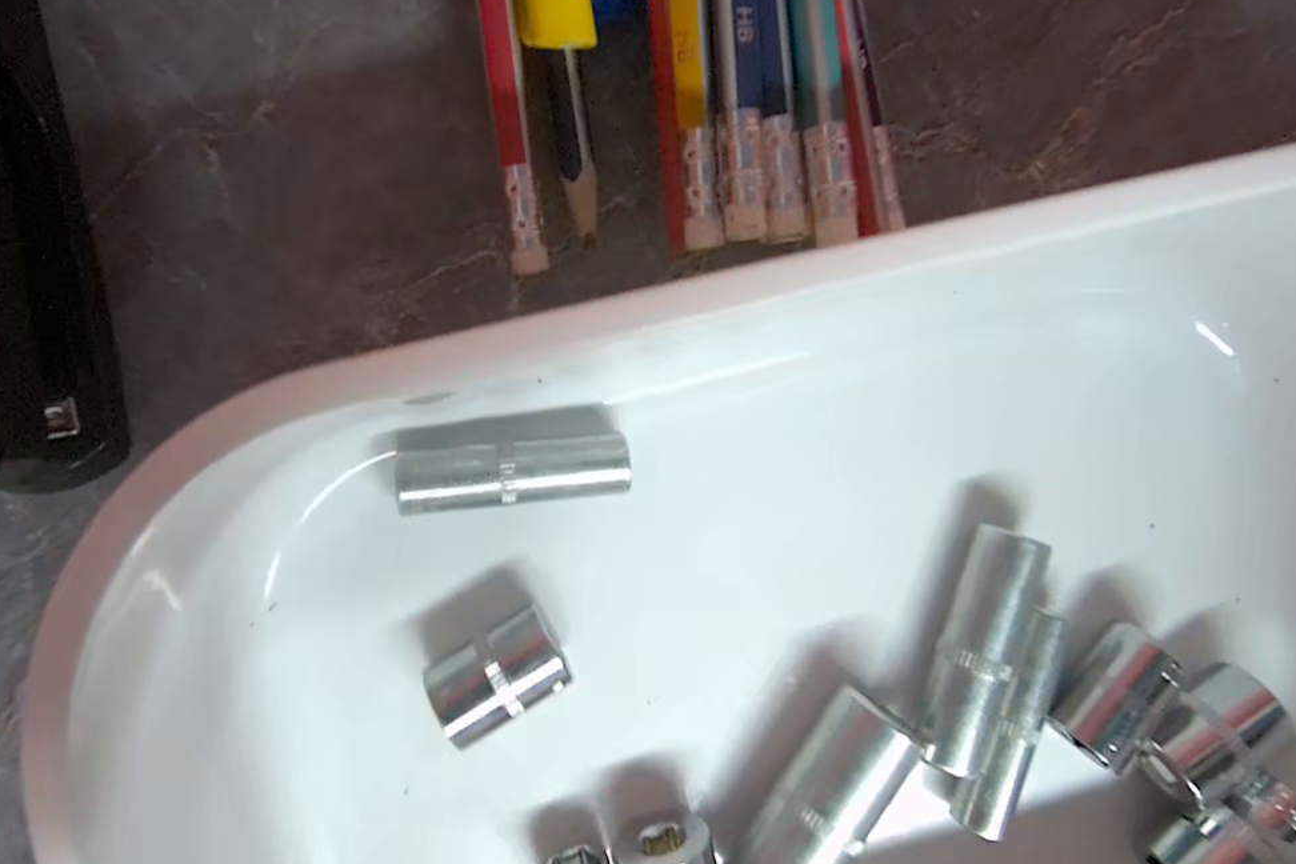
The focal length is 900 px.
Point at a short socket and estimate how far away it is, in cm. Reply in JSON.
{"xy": [1116, 699], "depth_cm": 18.7}
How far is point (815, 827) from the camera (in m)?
0.18
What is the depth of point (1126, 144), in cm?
18.9
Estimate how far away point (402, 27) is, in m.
0.17
